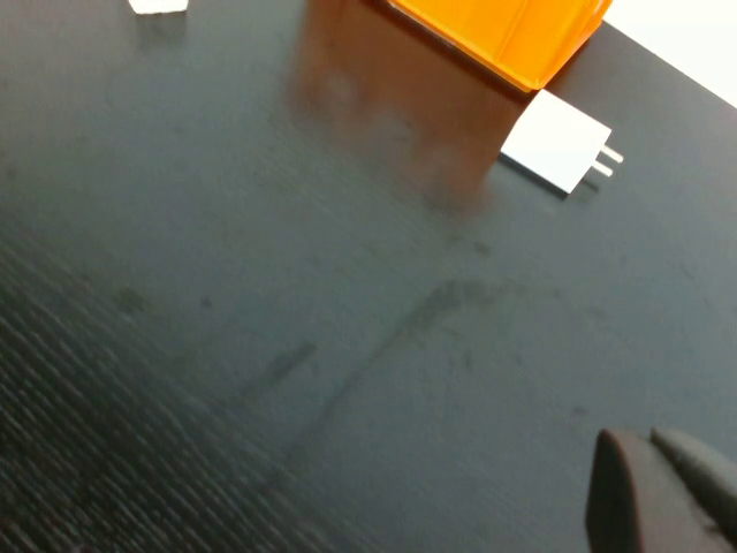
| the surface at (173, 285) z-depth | 33.3 cm. |
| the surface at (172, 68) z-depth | 41.5 cm. |
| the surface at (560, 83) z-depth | 52.5 cm. |
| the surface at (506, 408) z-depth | 34.7 cm. |
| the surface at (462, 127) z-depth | 46.3 cm. |
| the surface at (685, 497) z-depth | 9.3 cm. |
